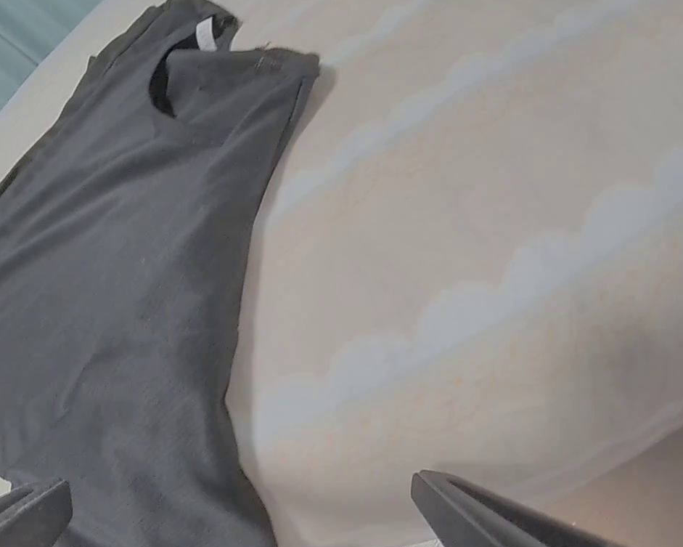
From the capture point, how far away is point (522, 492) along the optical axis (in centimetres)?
10.8

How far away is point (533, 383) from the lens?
10.2 centimetres

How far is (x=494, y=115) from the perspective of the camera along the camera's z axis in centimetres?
13.3

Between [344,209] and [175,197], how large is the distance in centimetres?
9.8

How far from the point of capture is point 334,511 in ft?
0.383

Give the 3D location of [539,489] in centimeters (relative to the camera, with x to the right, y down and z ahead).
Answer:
(6.6, 6.5, 10.7)

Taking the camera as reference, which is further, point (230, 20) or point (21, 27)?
point (21, 27)

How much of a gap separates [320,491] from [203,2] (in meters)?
0.398

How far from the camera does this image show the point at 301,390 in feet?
0.390

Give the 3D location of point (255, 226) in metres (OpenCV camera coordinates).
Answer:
(-0.036, -0.020, 0.157)

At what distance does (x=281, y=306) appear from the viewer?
13.2 centimetres

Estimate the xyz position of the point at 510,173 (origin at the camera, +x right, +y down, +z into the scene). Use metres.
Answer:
(0.056, -0.032, 0.121)

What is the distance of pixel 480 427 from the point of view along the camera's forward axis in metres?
0.105

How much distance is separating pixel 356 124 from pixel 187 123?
0.375 ft

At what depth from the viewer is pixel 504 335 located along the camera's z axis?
0.347ft

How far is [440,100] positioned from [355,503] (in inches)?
5.85

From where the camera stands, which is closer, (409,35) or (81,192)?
(409,35)

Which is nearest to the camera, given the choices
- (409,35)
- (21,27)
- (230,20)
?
(409,35)

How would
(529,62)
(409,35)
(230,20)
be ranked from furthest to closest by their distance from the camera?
(230,20)
(409,35)
(529,62)

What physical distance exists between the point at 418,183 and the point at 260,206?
0.219ft

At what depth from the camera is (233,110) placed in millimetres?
196

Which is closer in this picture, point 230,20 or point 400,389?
point 400,389

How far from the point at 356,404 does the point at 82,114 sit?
0.408m
